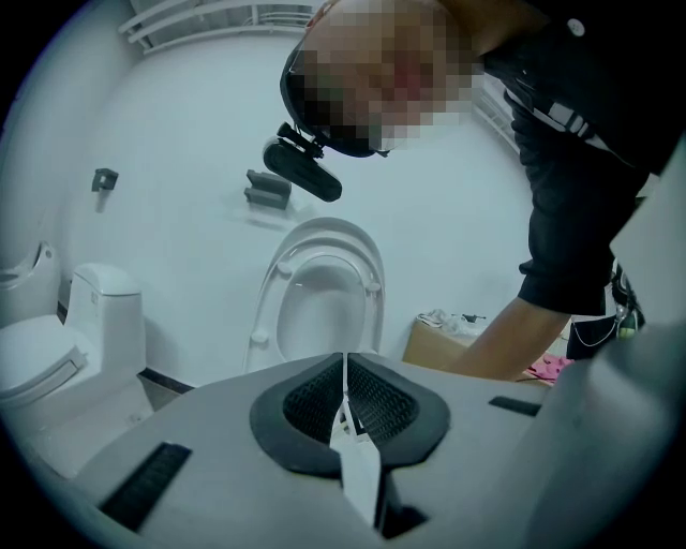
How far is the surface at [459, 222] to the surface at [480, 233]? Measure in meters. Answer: Straight line: 0.250 m.
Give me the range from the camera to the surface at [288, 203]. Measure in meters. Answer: I'd estimate 0.619 m.
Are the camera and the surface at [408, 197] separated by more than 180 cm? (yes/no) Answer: no
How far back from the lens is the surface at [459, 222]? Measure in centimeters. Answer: Around 83.9 cm.
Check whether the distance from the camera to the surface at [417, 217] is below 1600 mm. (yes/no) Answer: yes
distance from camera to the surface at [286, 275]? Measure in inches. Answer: Estimated at 16.4 in.
